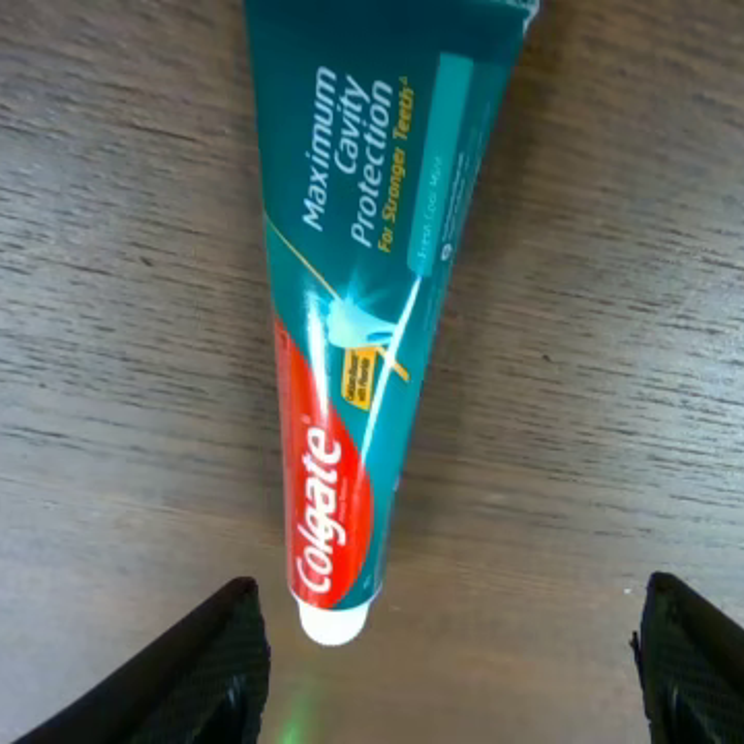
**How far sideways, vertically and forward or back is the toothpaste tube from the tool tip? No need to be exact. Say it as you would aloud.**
One centimetre to the left, seven centimetres up, one centimetre forward

